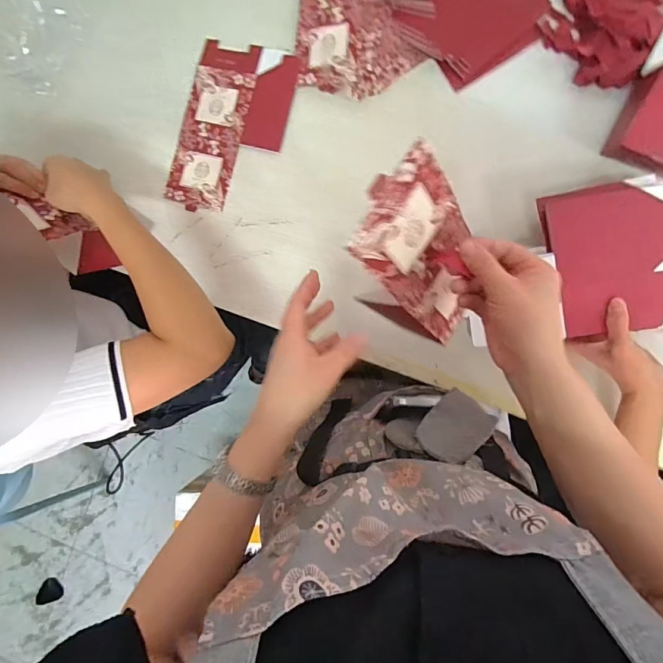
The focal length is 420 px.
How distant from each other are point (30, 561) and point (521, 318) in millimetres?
2017

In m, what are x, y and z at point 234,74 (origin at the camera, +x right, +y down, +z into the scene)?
(-0.150, -0.396, 0.642)

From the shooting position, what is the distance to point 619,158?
1.872 ft

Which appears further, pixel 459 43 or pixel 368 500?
pixel 459 43

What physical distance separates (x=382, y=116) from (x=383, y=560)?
59.0 cm

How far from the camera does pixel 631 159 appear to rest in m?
0.56

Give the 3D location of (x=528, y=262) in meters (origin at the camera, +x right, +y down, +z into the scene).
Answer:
(0.165, -0.058, 0.349)

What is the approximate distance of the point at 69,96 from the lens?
67.4 centimetres

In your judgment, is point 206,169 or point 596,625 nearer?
point 596,625

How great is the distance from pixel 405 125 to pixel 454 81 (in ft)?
0.31

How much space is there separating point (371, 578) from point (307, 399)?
0.16m

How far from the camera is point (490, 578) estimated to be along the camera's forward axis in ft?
0.71

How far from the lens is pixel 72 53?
26.18 inches

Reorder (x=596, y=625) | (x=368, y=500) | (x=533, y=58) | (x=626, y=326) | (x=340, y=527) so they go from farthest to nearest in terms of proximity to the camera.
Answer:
(x=533, y=58), (x=626, y=326), (x=368, y=500), (x=340, y=527), (x=596, y=625)

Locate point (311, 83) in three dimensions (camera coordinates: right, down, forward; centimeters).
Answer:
(-3.0, -37.2, 62.3)

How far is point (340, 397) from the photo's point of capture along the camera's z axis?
711 mm

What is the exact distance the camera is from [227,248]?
2.085 ft

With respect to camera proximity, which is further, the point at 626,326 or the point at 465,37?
the point at 465,37

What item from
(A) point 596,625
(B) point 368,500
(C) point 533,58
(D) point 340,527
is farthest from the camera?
(C) point 533,58

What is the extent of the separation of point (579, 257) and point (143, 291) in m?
0.51

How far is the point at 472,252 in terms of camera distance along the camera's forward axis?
0.34 m

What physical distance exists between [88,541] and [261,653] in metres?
1.74

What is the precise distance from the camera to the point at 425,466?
34.4 cm
